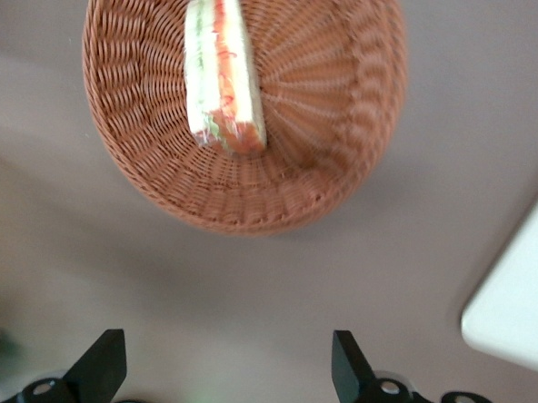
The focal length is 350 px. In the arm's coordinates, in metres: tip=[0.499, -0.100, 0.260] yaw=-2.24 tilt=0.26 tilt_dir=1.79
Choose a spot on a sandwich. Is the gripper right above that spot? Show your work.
Sandwich: at (224, 76)
Going straight down, the gripper lands at: (280, 195)
Offset right in the image ≈ -0.037 m
Offset up in the image ≈ 0.116 m
Image right, in the arm's axes = (cos(yaw), sin(yaw)) = (cos(-2.24), sin(-2.24)) = (-0.620, -0.784)
Image up, in the arm's axes = (-sin(yaw), cos(yaw)) = (0.784, -0.620)
Move = offset right · image right + offset up · image up = -0.037 · (-0.620, -0.784) + 0.116 · (0.784, -0.620) = (0.114, -0.043) m
Goal = tip + move = (0.499, -0.100) + (0.114, -0.043) = (0.613, -0.143) m
Distance to move = √(0.114² + (-0.043)²) = 0.122 m
Lined up (within 0.02 m)? 0.122 ≥ 0.02, so no
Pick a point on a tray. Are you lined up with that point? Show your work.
Tray: at (515, 309)
Going straight down, the gripper lands at: (280, 195)
Offset right in the image ≈ 0.278 m
Offset up in the image ≈ -0.139 m
Image right, in the arm's axes = (cos(yaw), sin(yaw)) = (cos(-2.24), sin(-2.24)) = (-0.620, -0.784)
Image up, in the arm's axes = (-sin(yaw), cos(yaw)) = (0.784, -0.620)
Move = offset right · image right + offset up · image up = 0.278 · (-0.620, -0.784) + (-0.139) · (0.784, -0.620) = (-0.281, -0.132) m
Goal = tip + move = (0.499, -0.100) + (-0.281, -0.132) = (0.218, -0.232) m
Distance to move = √((-0.281)² + (-0.132)²) = 0.310 m
Lined up (within 0.02 m)? 0.310 ≥ 0.02, so no
